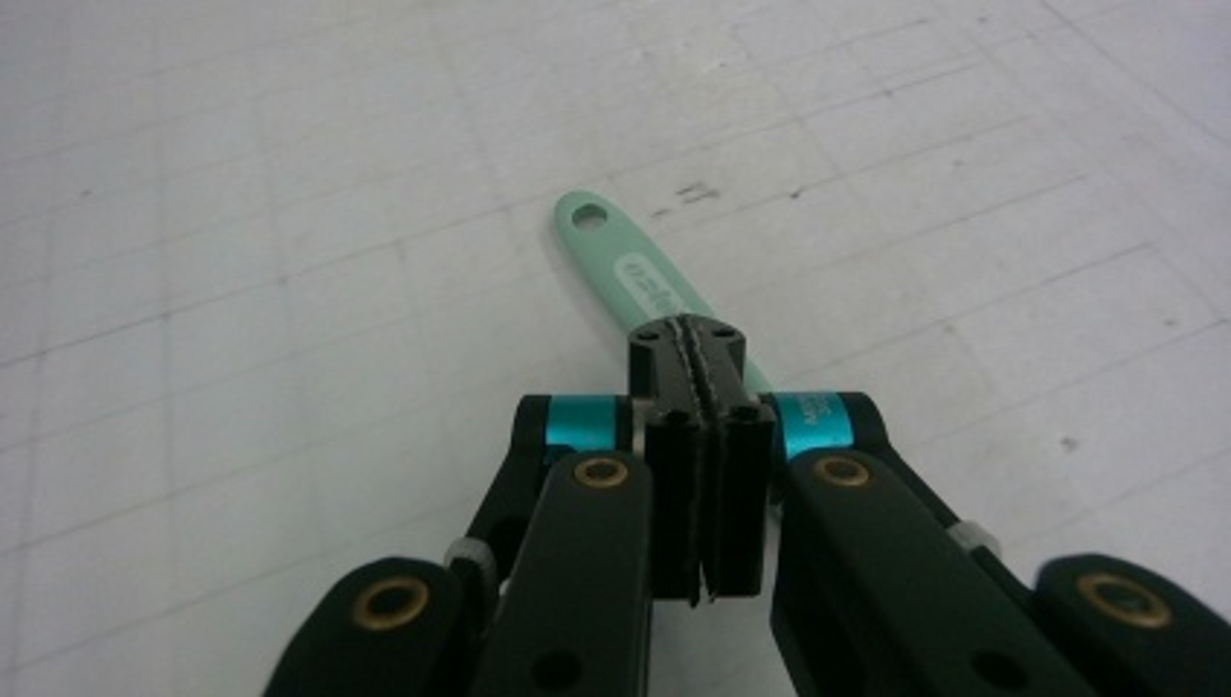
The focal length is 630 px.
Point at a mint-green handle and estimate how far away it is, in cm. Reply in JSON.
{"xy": [631, 262], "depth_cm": 12.5}
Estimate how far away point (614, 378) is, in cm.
11.5
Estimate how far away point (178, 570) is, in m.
0.103
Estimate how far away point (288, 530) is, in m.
0.105
